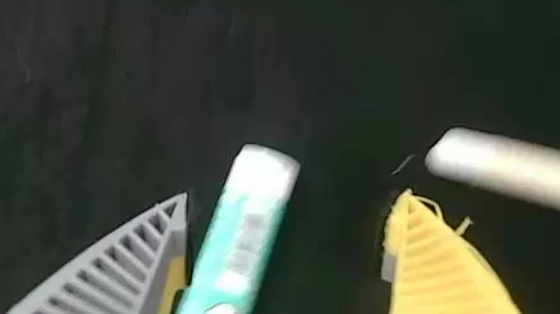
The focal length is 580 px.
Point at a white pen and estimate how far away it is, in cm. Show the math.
Position in the image: (538, 173)
Edges: (534, 202), (552, 148)
Apparent size = √((552 − 534)² + (202 − 148)²) = 57 px
Actual size ≈ 1.9 cm
Depth = focal length × actual size ÷ apparent size = 580 × 1.9 ÷ 57 = 19.3 cm
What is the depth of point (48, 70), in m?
0.216
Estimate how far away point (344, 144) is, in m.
0.206
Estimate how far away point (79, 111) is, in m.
0.213
